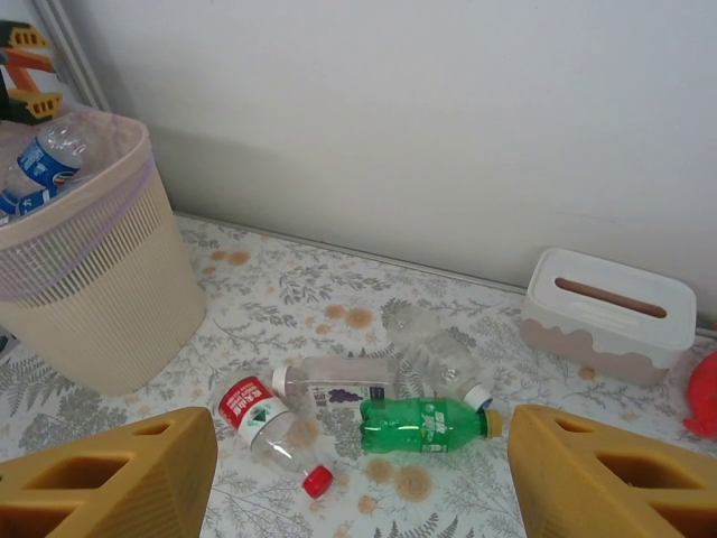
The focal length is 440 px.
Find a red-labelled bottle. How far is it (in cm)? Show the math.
Pixel: (250, 408)
Edges: (254, 454), (295, 414)
Apparent span = √((295 − 254)² + (454 − 414)²) = 57 px
Actual span ≈ 6.2 cm
Depth = focal length × actual span ÷ apparent span = 440 × 6.2 ÷ 57 = 47.9 cm
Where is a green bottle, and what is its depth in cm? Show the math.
Pixel: (415, 425)
Edges: (361, 425), (501, 425)
Apparent span = 501 − 361 = 140 px
Actual span ≈ 15.8 cm
Depth = focal length × actual span ÷ apparent span = 440 × 15.8 ÷ 140 = 49.7 cm
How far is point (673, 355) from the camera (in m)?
0.505
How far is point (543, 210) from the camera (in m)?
0.640
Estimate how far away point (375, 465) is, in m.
0.512
